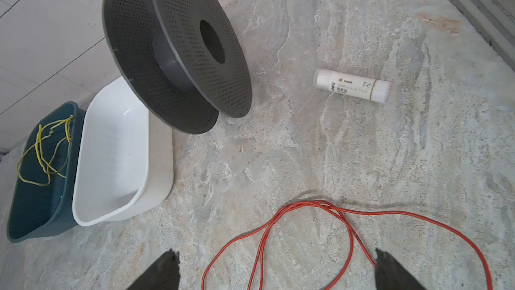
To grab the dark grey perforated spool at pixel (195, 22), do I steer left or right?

Left, that's it.

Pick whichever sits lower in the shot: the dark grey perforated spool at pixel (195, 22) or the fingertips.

The fingertips are lower in the shot.

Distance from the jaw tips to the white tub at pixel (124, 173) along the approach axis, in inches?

11.9 inches forward.

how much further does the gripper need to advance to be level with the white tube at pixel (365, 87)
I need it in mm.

It's 213 millimeters.

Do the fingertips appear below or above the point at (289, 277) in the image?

In the image, the fingertips are above the point at (289, 277).

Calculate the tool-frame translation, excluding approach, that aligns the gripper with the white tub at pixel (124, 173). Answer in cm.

It's 28.3 centimeters to the left and 17.2 centimeters down in the gripper's frame.

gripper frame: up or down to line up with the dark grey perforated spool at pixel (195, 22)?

Shift up.

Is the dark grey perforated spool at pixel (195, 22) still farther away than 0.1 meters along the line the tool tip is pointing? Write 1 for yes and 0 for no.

1

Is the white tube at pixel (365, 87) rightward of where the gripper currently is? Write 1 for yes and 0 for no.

1

